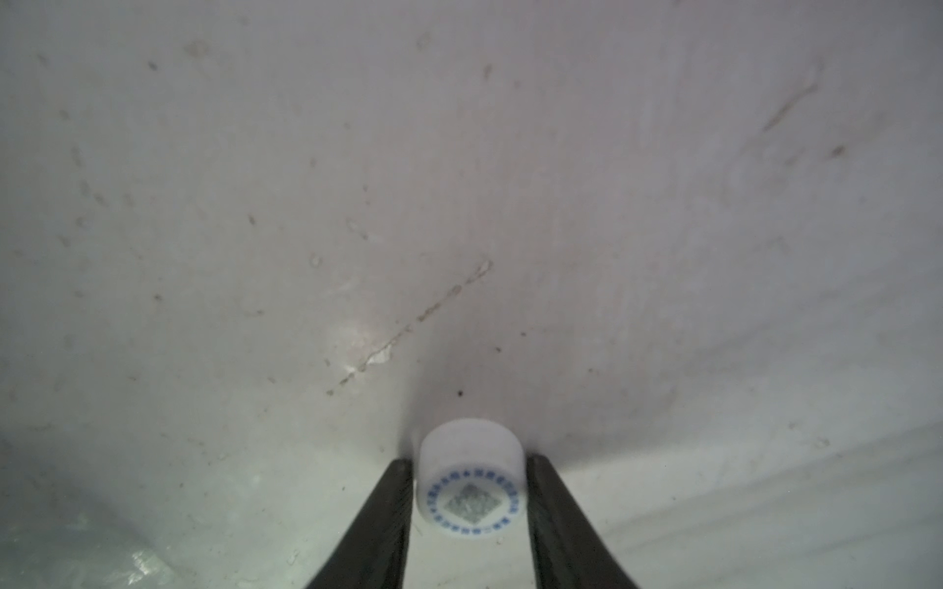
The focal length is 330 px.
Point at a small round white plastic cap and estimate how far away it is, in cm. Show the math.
Pixel: (469, 473)
Edge pixels: (416, 478), (525, 478)
Span in pixels = 525 - 416 = 109 px
Actual span ≈ 2.8 cm
Depth = focal length * actual span / span in pixels = 330 * 2.8 / 109 = 8.5 cm
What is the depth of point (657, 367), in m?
0.085
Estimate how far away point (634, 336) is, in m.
0.081
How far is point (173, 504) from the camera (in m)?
0.106
